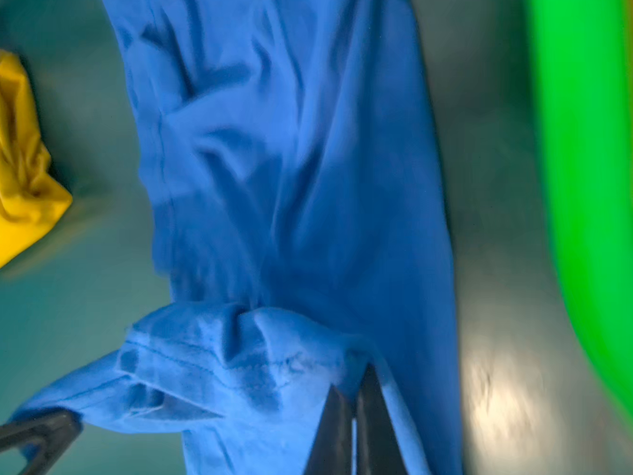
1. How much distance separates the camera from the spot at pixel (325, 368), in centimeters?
9.8 centimeters
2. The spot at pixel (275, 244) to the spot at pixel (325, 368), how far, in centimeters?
11.6 centimeters
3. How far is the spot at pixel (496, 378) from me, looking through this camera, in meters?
0.170 meters
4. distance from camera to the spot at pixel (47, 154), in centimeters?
33.2 centimeters
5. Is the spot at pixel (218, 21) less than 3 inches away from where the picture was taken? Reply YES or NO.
NO
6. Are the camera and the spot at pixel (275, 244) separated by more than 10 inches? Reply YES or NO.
NO
